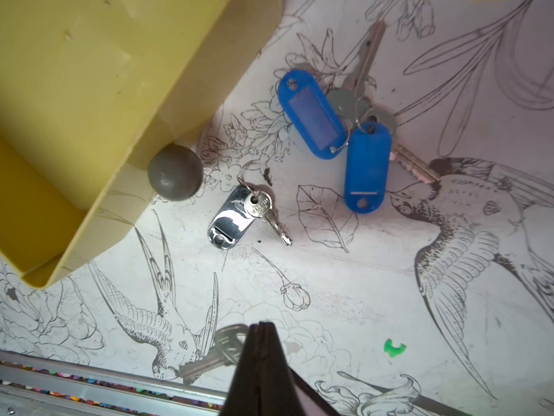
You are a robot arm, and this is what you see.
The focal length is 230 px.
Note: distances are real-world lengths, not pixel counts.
Calculate the distance from the spot at pixel (174, 54) to the spot at pixel (213, 389).
Answer: About 24.9 centimeters.
I'm trying to tell which is farther from the camera, the spot at pixel (283, 338) or the spot at pixel (213, 389).
Answer: The spot at pixel (213, 389).
Please tell me whether the spot at pixel (466, 269) or the spot at pixel (296, 317) is farther from the camera.
Answer: The spot at pixel (296, 317).
